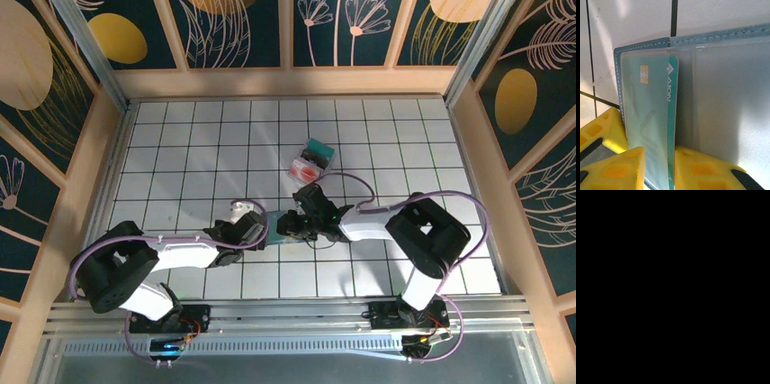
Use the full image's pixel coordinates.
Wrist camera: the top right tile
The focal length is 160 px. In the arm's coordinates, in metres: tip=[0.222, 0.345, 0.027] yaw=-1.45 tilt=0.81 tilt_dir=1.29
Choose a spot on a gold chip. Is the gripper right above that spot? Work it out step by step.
Gold chip: at (644, 74)
Where the gripper would land: (657, 154)
Error right in the image ≈ -0.006 m
Error up in the image ≈ 0.048 m
Image right, in the arm's axes = (cos(yaw), sin(yaw)) = (cos(-1.45), sin(-1.45)) = (0.121, -0.993)
Image up, in the arm's axes = (-sin(yaw), cos(yaw)) = (0.993, 0.121)
Move = error right × image right + error up × image up = -0.006 × (0.121, -0.993) + 0.048 × (0.993, 0.121) = (0.047, 0.012) m
Goal = tip + move = (0.222, 0.345) + (0.047, 0.012) = (0.269, 0.357) m
Length of the move = √(0.047² + 0.012²) = 0.049 m
Lined up (within 0.02 m)? 0.049 ≥ 0.02, so no
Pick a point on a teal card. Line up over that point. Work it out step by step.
Teal card: at (651, 119)
Where the gripper would land: (657, 154)
Error right in the image ≈ -0.003 m
Error up in the image ≈ 0.022 m
Image right, in the arm's axes = (cos(yaw), sin(yaw)) = (cos(-1.45), sin(-1.45)) = (0.121, -0.993)
Image up, in the arm's axes = (-sin(yaw), cos(yaw)) = (0.993, 0.121)
Move = error right × image right + error up × image up = -0.003 × (0.121, -0.993) + 0.022 × (0.993, 0.121) = (0.021, 0.006) m
Goal = tip + move = (0.222, 0.345) + (0.021, 0.006) = (0.243, 0.351) m
Length of the move = √(0.021² + 0.006²) = 0.022 m
Already lined up (within 0.02 m)? 0.022 ≥ 0.02, so no
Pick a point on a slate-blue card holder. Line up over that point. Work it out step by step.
Slate-blue card holder: at (733, 111)
Where the gripper would land: (657, 154)
Error right in the image ≈ 0.038 m
Error up in the image ≈ 0.032 m
Image right, in the arm's axes = (cos(yaw), sin(yaw)) = (cos(-1.45), sin(-1.45)) = (0.121, -0.993)
Image up, in the arm's axes = (-sin(yaw), cos(yaw)) = (0.993, 0.121)
Move = error right × image right + error up × image up = 0.038 × (0.121, -0.993) + 0.032 × (0.993, 0.121) = (0.036, -0.034) m
Goal = tip + move = (0.222, 0.345) + (0.036, -0.034) = (0.258, 0.311) m
Length of the move = √(0.036² + (-0.034)²) = 0.050 m
Already lined up (within 0.02 m)? 0.050 ≥ 0.02, so no
